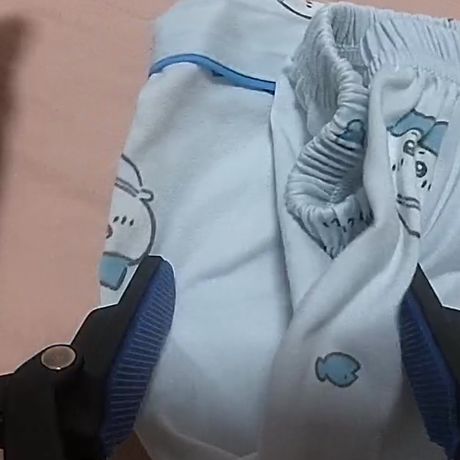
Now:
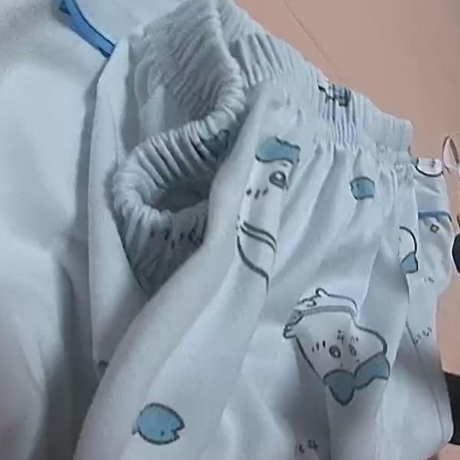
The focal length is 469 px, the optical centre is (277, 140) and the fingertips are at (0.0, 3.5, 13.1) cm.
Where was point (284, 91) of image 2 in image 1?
[406, 67]
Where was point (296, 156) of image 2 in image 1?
[427, 122]
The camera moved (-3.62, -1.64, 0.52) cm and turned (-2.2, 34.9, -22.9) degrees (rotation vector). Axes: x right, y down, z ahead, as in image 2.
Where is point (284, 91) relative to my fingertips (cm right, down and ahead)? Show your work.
In image 1: (406, 67)
Lens distortion: small
Without the rotation = (406, 67) rotated by (2.2, -34.9, 22.9) degrees = (142, 46)
Shift in x = 142 − 284 = -142 px
Pixels from centre = 142 − 277 = -135 px
Depth = (focal length × move right − pixels from centre × move ahead) ÷ shift = (469 × (-3.62) − (-135) × 0.52) ÷ (-142) = (-1697.78 − (-70.2)) ÷ (-142) = -1627.58 ÷ (-142) = 11.5 cm
Right of the camera = (x − centre x) × depth ÷ focal length = (284 − 277) × 11.5 ÷ 469 = 0.2 cm
Down from the camera = (y − centre y) × depth ÷ focal length = (91 − 140) × 11.5 ÷ 469 = -1.2 cm
Offset = (right, down, depth) − fingertips = (0.2, -1.2, 11.5) − (0.0, 3.5, 13.1) = (0.2, -4.7, -1.6) cm
Is that point where the fingertips would close? no
